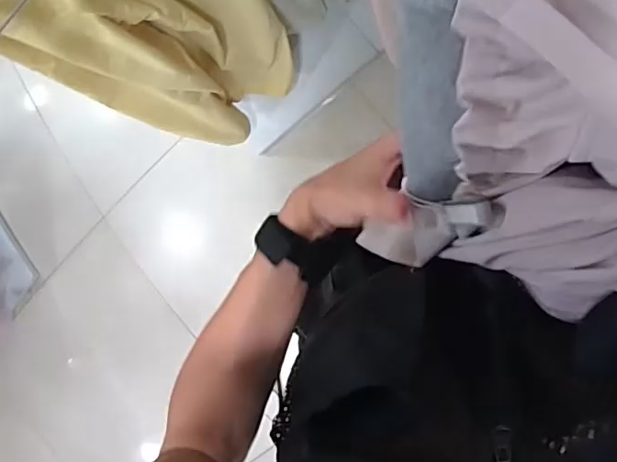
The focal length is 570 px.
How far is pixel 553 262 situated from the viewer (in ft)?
1.015

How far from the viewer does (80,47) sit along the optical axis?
2.047 ft

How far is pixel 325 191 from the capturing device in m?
0.383

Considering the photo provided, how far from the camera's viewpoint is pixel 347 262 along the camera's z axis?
0.648 meters

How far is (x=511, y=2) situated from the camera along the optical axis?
16.7 centimetres

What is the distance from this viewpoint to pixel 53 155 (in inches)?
65.24

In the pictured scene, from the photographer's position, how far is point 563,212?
0.895ft
